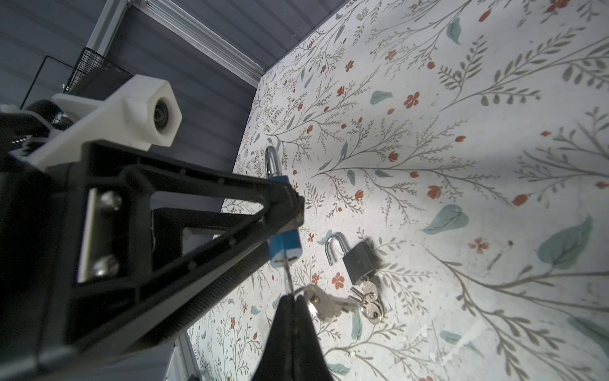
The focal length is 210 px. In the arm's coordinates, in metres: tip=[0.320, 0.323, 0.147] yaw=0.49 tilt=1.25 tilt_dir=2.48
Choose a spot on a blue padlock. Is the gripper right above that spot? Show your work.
Blue padlock: at (284, 243)
Where the gripper would land: (291, 307)
Gap right in the picture: about 0.010 m (as if seen from straight overhead; perspective puts the point's pixel left of the landing spot)
Gap up in the picture: about 0.022 m
Picture right, in the arm's axes = (cos(yaw), sin(yaw)) = (cos(0.49), sin(0.49)) = (0.882, 0.471)
Picture up, in the arm's axes = (-sin(yaw), cos(yaw)) = (-0.471, 0.882)
Move = gap right * picture right + gap up * picture up = 0.010 * (0.882, 0.471) + 0.022 * (-0.471, 0.882) = (-0.002, 0.024) m
New position = tip + move = (0.320, 0.323) + (-0.002, 0.024) = (0.318, 0.347) m
Length of the move = sqrt((-0.002)^2 + 0.024^2) = 0.024 m
Lined up (within 0.02 m)? 0.024 >= 0.02, so no
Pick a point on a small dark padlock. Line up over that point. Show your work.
Small dark padlock: at (358, 262)
Where the gripper would land: (291, 307)
Gap right in the picture: about -0.041 m (as if seen from straight overhead; perspective puts the point's pixel right of the landing spot)
Gap up in the picture: about 0.046 m
Picture right, in the arm's axes = (cos(yaw), sin(yaw)) = (cos(0.49), sin(0.49)) = (0.882, 0.471)
Picture up, in the arm's axes = (-sin(yaw), cos(yaw)) = (-0.471, 0.882)
Move = gap right * picture right + gap up * picture up = -0.041 * (0.882, 0.471) + 0.046 * (-0.471, 0.882) = (-0.058, 0.021) m
New position = tip + move = (0.320, 0.323) + (-0.058, 0.021) = (0.262, 0.344) m
Length of the move = sqrt((-0.058)^2 + 0.021^2) = 0.062 m
Lined up before moving (within 0.02 m)? 0.062 >= 0.02, so no
